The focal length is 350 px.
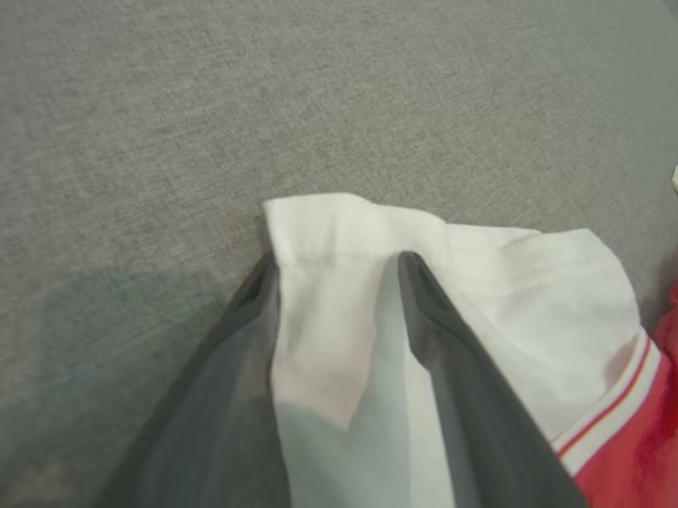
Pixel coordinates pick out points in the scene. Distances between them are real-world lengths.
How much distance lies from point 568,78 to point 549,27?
0.137 feet

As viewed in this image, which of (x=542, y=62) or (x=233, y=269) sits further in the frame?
(x=542, y=62)

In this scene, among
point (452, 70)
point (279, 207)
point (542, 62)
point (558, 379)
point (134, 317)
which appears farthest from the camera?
point (542, 62)

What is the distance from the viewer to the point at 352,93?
0.424 feet

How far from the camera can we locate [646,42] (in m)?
0.29

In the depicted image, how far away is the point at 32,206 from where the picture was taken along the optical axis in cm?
7.9

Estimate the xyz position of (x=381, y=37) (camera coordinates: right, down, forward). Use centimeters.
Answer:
(1.9, -9.5, 14.6)

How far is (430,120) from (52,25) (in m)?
0.13

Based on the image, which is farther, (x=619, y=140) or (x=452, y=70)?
(x=619, y=140)

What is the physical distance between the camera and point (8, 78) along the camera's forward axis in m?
0.08

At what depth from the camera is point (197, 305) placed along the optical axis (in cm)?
8.9

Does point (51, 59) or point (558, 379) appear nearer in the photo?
point (51, 59)

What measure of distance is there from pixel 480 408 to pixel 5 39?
150mm

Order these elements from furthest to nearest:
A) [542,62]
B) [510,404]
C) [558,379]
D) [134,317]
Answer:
1. [542,62]
2. [558,379]
3. [134,317]
4. [510,404]

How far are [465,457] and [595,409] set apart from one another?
11.1 centimetres

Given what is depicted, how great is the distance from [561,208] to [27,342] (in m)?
0.20

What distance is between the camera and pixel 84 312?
0.258 ft

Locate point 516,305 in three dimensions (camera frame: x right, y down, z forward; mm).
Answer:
(68, 20, 134)

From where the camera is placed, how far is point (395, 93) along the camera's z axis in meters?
0.14

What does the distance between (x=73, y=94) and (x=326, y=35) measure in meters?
0.09

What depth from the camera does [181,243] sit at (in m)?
0.09

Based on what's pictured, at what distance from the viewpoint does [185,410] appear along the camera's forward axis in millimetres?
62

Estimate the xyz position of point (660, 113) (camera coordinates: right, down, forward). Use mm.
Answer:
(250, -109, 258)
